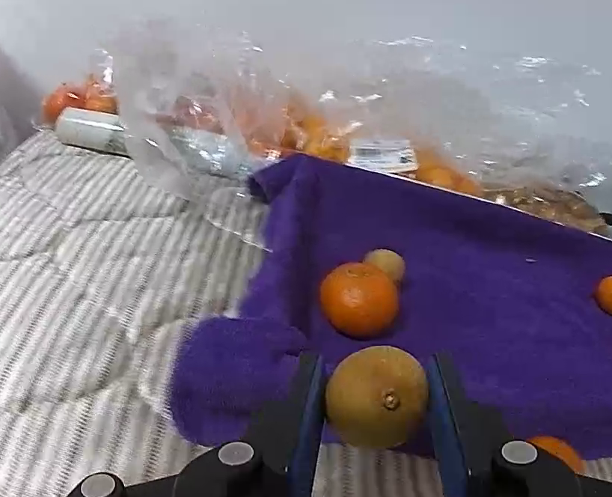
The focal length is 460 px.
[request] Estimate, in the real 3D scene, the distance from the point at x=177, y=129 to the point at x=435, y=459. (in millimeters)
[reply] 287 millimeters
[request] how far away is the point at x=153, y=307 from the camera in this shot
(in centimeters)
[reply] 23.2 centimeters
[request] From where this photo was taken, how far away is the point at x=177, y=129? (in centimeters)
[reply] 33.9 centimeters
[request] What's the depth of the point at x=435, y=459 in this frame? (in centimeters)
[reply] 18.6 centimeters
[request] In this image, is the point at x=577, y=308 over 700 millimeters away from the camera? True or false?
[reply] False
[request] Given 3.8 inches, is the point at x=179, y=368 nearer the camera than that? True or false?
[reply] False
